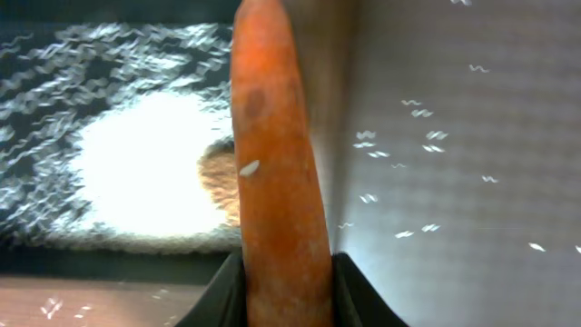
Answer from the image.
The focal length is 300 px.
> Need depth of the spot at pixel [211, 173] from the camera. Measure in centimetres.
21.1cm from the camera.
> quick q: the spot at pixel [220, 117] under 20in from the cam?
yes
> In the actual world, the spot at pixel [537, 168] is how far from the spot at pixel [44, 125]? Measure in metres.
It comes to 0.369m.
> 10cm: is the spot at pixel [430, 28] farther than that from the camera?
yes
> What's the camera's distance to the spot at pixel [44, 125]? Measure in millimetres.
It's 224mm away.
